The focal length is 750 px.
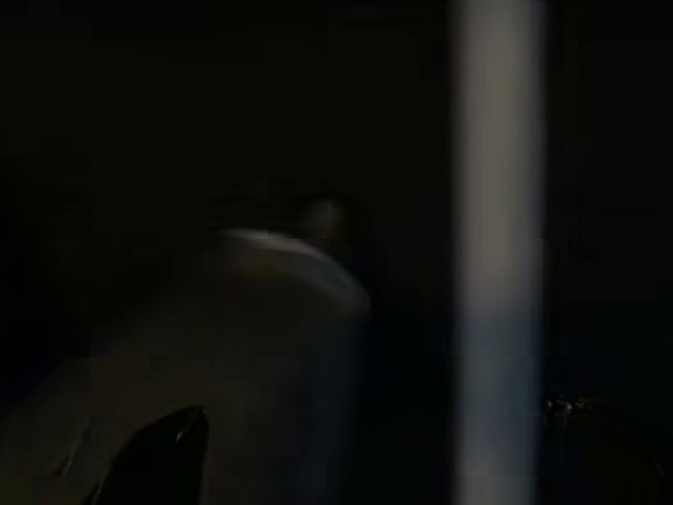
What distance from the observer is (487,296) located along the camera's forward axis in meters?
0.580

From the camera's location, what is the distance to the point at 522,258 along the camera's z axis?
0.575 metres

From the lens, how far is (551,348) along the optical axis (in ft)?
1.920

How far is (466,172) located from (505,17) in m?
0.115

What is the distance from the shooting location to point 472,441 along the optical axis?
1.966 ft

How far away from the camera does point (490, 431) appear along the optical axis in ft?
1.971

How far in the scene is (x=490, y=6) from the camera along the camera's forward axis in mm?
557

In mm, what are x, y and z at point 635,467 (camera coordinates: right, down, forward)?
(37, 27, 89)

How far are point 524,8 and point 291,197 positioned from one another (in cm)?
21.9

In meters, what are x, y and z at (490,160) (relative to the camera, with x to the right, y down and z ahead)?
(0.116, -0.069, 0.567)

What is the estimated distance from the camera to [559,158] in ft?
1.854

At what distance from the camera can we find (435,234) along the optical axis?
57.2cm

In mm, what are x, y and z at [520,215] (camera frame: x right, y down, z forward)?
(140, -27, 572)

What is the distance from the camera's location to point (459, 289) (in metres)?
0.579
